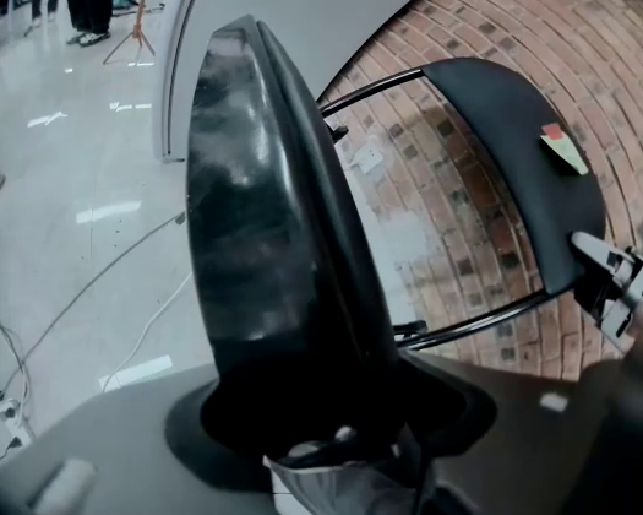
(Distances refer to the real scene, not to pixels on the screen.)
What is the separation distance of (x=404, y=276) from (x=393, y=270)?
0.04 m

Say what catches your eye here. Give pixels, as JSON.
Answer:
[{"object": "seat", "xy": [267, 244]}]

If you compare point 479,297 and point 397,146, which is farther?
point 397,146

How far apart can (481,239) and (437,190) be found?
0.550ft

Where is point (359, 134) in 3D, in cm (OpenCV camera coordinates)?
(12.5, -42.2, 56.1)

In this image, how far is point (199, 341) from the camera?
47.5cm

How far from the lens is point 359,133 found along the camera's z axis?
56.0 cm

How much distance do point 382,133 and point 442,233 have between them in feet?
1.17

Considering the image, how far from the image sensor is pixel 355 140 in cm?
57.6

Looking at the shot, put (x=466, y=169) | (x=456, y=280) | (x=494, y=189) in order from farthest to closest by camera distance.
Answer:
(x=456, y=280), (x=466, y=169), (x=494, y=189)

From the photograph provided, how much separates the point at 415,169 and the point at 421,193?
6.9 centimetres

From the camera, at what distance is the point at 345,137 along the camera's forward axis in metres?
0.60

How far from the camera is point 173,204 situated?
56.1 centimetres

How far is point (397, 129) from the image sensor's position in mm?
461

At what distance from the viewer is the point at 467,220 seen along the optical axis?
14.86 inches

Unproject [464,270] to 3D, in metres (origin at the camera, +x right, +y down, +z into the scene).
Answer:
(0.367, 0.032, 0.402)

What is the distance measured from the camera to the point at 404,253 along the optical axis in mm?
529

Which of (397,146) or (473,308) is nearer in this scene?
(473,308)
